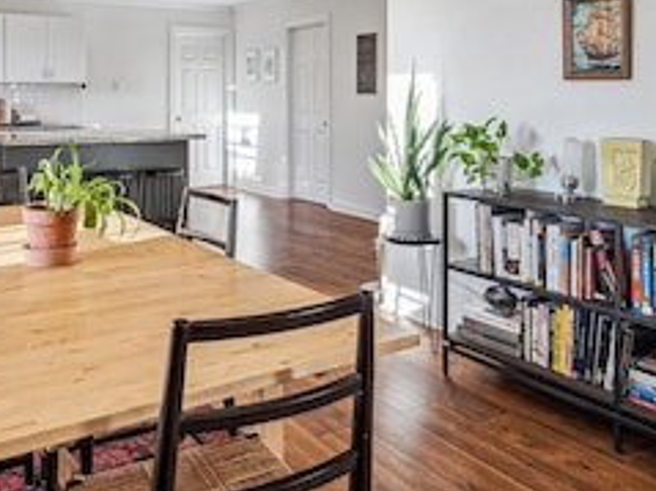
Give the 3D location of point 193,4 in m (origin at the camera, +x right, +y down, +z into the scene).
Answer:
(-1.73, -3.12, 8.56)

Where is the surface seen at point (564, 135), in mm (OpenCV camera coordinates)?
(1042, -517, 3224)

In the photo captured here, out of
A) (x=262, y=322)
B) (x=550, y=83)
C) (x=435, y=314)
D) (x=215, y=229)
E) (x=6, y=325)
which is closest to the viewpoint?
(x=262, y=322)

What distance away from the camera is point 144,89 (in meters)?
8.38

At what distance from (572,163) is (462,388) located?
109 centimetres

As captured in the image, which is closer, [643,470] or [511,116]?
[643,470]

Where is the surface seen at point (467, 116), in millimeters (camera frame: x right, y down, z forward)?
(704, -685, 3631)

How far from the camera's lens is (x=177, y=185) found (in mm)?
5161

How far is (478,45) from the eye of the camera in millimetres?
3516

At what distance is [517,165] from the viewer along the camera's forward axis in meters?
3.29

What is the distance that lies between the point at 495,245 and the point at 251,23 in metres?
6.29

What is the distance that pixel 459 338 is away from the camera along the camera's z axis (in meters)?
3.40

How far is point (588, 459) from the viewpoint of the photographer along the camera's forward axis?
276cm

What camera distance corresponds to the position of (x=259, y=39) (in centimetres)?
846

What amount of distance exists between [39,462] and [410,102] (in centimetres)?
245

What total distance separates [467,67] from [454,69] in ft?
0.31

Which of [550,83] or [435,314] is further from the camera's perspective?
[435,314]

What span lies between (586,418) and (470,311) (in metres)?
0.62

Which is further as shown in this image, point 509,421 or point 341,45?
point 341,45

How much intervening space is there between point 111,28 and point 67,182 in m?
6.73

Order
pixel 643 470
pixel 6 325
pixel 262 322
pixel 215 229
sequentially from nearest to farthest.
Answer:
pixel 262 322
pixel 6 325
pixel 643 470
pixel 215 229

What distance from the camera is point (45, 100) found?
24.9 ft

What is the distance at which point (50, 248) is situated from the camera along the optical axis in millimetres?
1999
